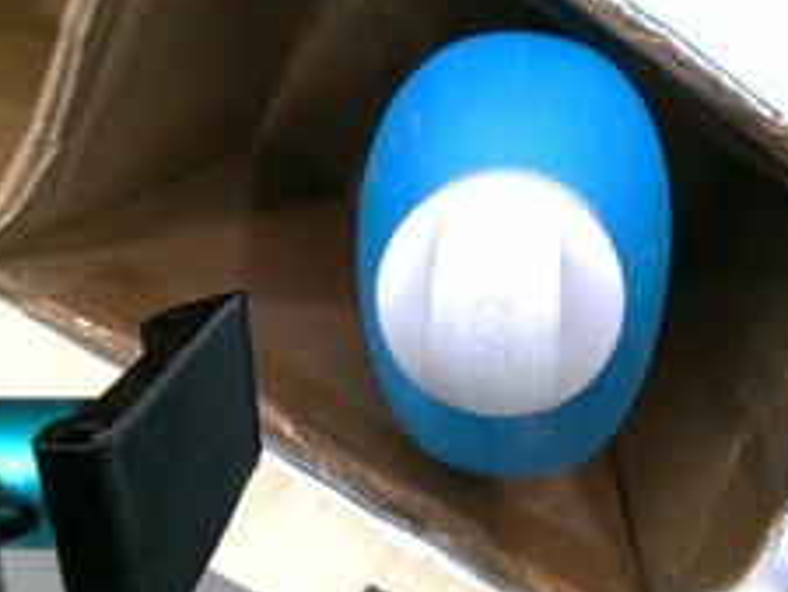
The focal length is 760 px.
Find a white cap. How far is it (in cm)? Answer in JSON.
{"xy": [502, 296], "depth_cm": 8.9}
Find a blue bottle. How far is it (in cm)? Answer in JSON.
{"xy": [516, 176], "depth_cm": 9.2}
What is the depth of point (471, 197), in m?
0.09
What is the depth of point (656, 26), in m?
0.11
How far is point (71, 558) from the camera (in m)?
0.07
